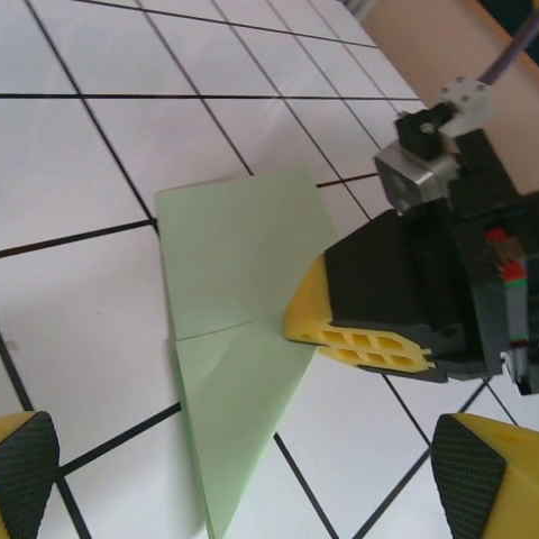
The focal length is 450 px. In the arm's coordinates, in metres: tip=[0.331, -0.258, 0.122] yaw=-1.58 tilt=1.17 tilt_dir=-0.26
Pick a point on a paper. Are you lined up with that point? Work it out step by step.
Paper: at (238, 281)
Spot straight below the gripper: (99, 510)
Offset right in the picture: about 0.061 m
Offset up in the picture: about 0.129 m
Picture right, in the arm's axes = (cos(yaw), sin(yaw)) = (cos(-1.58), sin(-1.58)) = (-0.009, -1.000)
Picture up, in the arm's axes = (-sin(yaw), cos(yaw)) = (1.000, -0.009)
Move = offset right * picture right + offset up * picture up = 0.061 * (-0.009, -1.000) + 0.129 * (1.000, -0.009) = (0.128, -0.062) m
Target = tip + move = (0.331, -0.258) + (0.128, -0.062) = (0.459, -0.320) m
Distance to move = sqrt(0.128^2 + (-0.062)^2) = 0.142 m
Lined up (within 0.02 m)? 0.142 >= 0.02, so no
